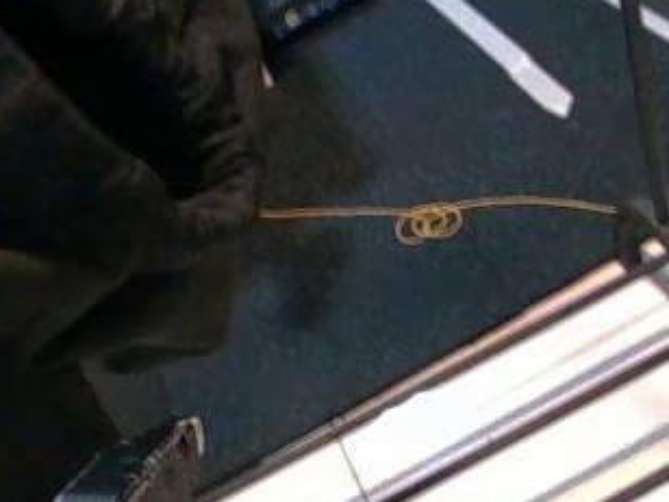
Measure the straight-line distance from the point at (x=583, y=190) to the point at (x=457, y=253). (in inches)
About 6.8 in
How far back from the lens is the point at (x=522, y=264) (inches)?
About 41.7 in
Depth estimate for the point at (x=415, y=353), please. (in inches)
About 39.5 in
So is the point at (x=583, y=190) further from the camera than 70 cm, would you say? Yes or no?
Yes
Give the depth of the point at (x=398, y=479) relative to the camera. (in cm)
About 89.5 cm
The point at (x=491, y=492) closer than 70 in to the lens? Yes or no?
Yes
